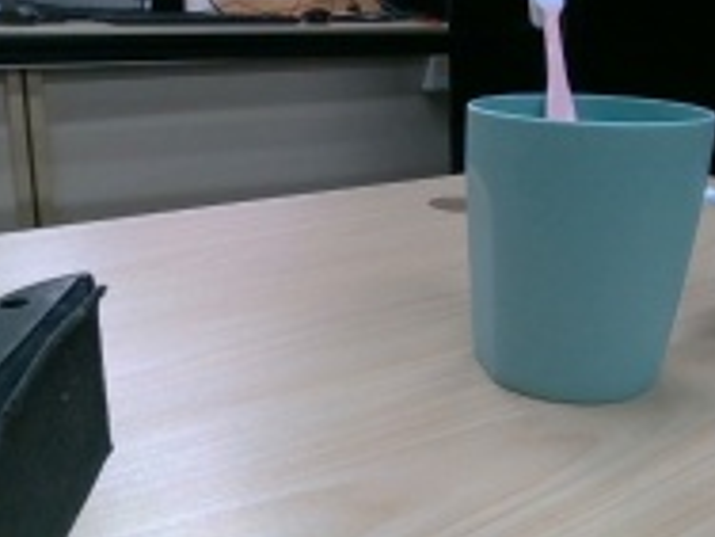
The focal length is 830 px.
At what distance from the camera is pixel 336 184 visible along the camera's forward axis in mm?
1842

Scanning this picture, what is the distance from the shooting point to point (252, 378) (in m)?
0.31

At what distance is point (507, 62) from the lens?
1.50 metres

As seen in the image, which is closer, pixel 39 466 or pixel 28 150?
pixel 39 466

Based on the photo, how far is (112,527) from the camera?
22.3 centimetres

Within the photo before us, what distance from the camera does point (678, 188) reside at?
27.1 centimetres

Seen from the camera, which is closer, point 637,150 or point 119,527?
point 119,527

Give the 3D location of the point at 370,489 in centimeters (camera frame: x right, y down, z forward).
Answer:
(0.4, 6.5, 24.3)

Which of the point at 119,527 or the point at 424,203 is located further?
the point at 424,203

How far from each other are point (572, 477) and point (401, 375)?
8.5 centimetres

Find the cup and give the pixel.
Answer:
(579, 245)

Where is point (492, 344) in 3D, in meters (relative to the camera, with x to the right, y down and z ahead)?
(0.050, 0.028, 0.309)

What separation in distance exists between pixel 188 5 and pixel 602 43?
37.79 inches

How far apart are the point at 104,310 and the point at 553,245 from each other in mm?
211

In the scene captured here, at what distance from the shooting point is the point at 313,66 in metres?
1.72

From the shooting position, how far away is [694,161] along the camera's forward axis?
272mm

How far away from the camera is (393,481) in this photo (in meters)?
0.25

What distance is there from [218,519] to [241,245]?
270mm
